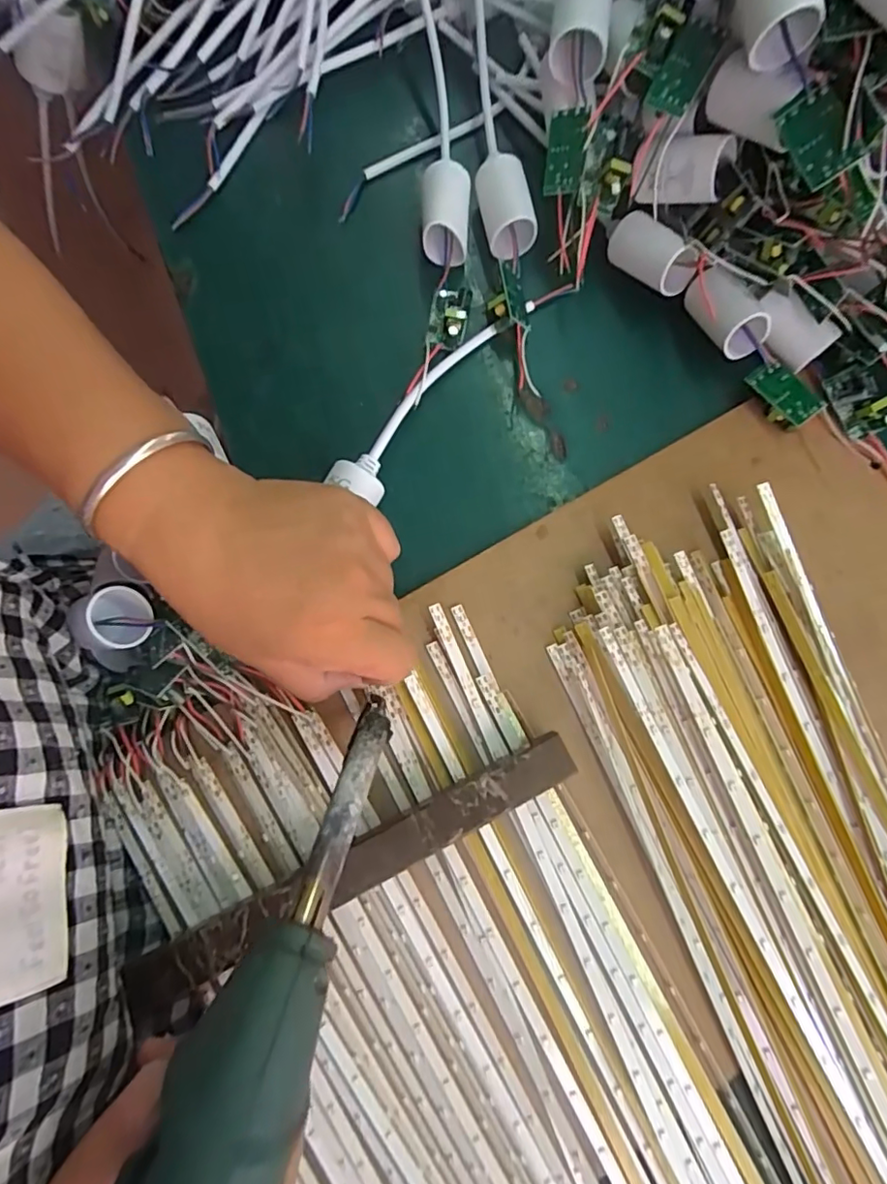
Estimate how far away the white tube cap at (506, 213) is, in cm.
31.0
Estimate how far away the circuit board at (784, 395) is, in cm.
30.0
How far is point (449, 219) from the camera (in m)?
0.296
